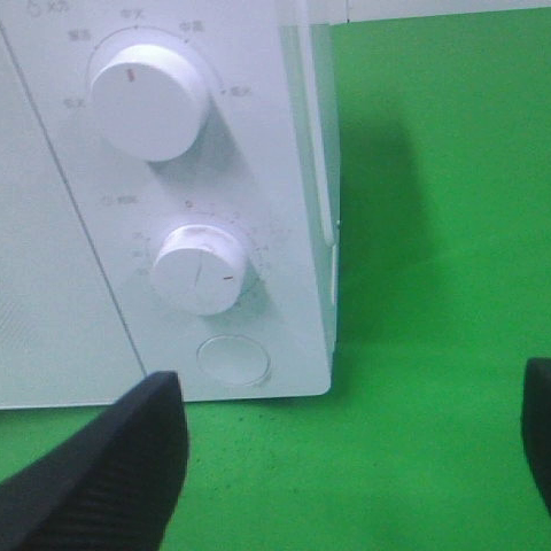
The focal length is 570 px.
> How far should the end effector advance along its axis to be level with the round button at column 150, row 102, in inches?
3.9 inches
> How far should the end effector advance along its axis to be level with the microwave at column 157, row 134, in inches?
4.1 inches
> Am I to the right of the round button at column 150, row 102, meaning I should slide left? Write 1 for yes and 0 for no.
1
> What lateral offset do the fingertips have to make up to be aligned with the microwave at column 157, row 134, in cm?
6.3 centimetres to the left
